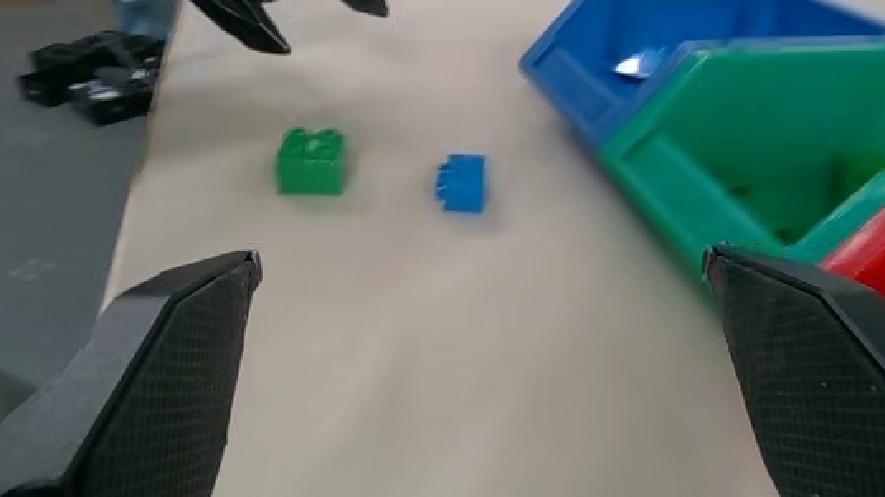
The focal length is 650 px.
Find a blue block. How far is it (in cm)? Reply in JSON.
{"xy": [461, 175], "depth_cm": 31.0}
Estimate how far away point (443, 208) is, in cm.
31.0
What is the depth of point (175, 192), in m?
0.31
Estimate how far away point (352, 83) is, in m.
0.43
